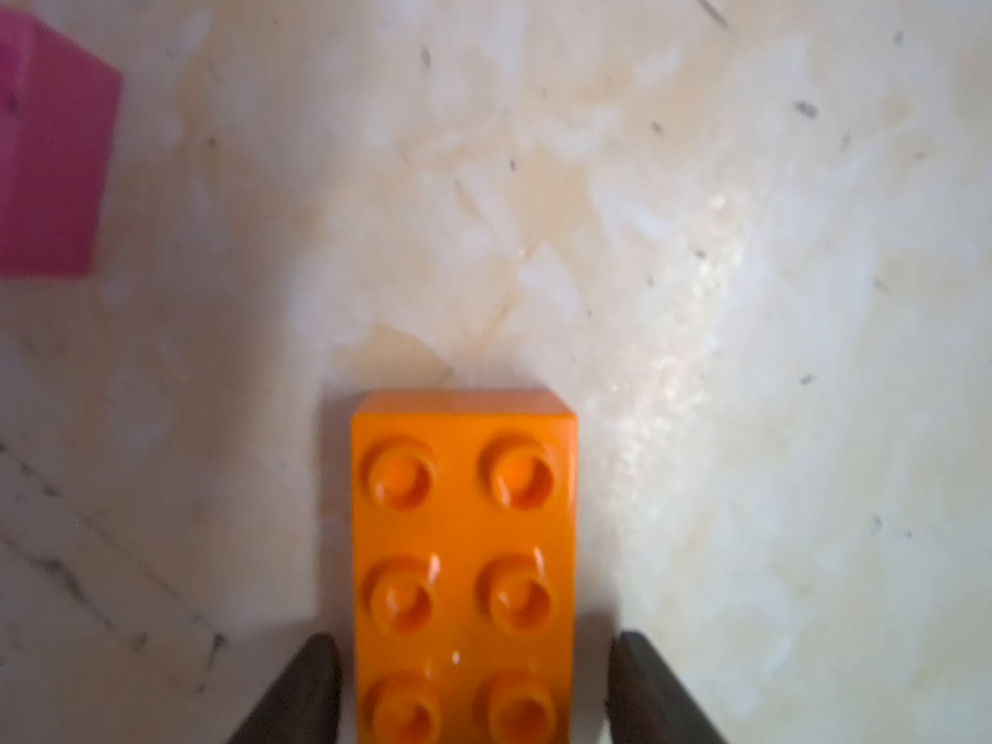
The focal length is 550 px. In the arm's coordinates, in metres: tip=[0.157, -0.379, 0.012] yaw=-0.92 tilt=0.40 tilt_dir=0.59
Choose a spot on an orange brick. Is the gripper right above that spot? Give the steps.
Orange brick: at (462, 459)
Spot straight below the gripper: (473, 666)
Error right in the picture ≈ -0.002 m
Error up in the picture ≈ 0.038 m
Picture right, in the arm's axes = (cos(yaw), sin(yaw)) = (cos(-0.92), sin(-0.92)) = (0.606, -0.796)
Picture up, in the arm's axes = (-sin(yaw), cos(yaw)) = (0.796, 0.606)
Move = error right · picture right + error up · picture up = -0.002 · (0.606, -0.796) + 0.038 · (0.796, 0.606) = (0.029, 0.025) m
Target = tip + move = (0.157, -0.379) + (0.029, 0.025) = (0.186, -0.354) m
Length of the move = √(0.029² + 0.025²) = 0.038 m
Lined up (within 0.02 m)? 0.038 ≥ 0.02, so no
